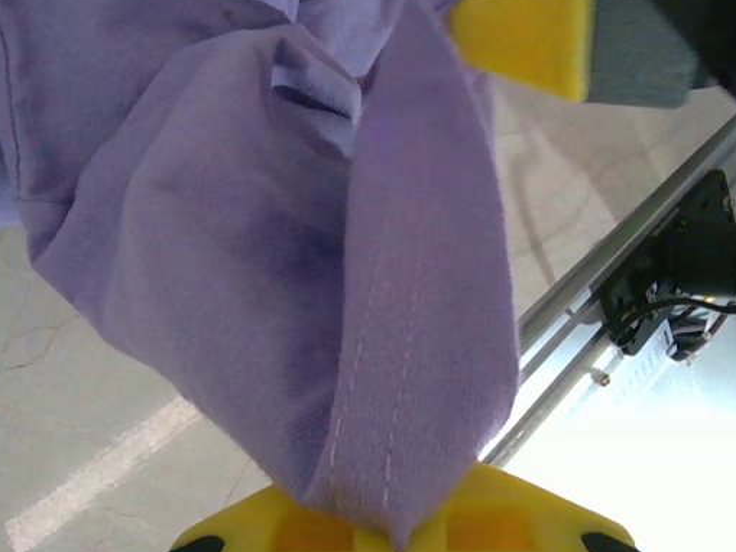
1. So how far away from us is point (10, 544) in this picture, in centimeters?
about 23 centimeters
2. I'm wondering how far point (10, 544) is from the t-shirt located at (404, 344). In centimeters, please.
about 24 centimeters
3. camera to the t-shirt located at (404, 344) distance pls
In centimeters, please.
about 7 centimeters
